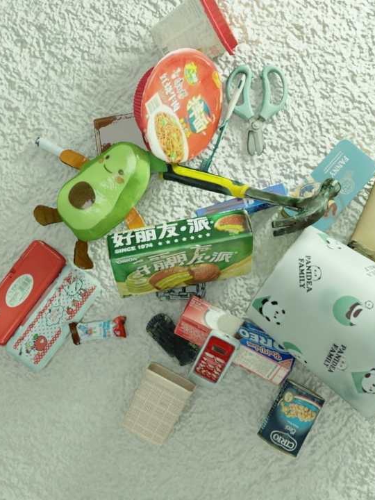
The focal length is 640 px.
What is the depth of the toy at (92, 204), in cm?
111.6
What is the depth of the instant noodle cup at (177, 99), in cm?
110.3
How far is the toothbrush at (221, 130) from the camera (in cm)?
114.7
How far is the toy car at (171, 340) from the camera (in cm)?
112.9
